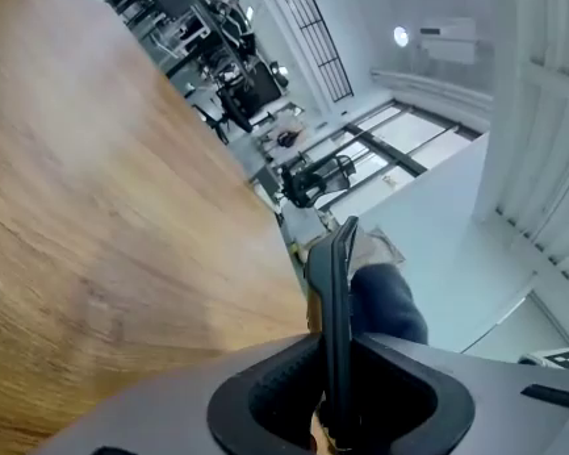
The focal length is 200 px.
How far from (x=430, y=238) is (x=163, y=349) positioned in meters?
3.05

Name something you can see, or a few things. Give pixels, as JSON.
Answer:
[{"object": "thin dark slab", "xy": [335, 308]}]

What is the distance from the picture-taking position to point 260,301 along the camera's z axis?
0.37 m

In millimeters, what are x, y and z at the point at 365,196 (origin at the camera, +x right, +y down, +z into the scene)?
(1622, -644, 3779)

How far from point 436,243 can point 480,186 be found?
0.99 metres

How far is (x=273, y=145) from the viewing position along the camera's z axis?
17.700ft

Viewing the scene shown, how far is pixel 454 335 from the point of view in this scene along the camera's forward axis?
1.60 meters

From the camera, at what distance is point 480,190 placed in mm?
1735

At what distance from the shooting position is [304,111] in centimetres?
634.0

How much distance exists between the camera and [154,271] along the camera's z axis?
21.7 cm

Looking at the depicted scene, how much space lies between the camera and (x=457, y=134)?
3337mm

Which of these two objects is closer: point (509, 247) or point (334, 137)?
point (509, 247)

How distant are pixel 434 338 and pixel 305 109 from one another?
288.05 inches

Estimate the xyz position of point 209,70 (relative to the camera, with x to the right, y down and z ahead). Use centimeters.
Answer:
(-195.4, -369.4, 414.9)

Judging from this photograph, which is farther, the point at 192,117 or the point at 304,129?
the point at 304,129

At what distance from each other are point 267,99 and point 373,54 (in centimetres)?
557.8

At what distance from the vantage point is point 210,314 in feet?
0.81

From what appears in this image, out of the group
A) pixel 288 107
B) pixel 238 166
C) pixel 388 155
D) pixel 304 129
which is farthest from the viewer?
pixel 288 107
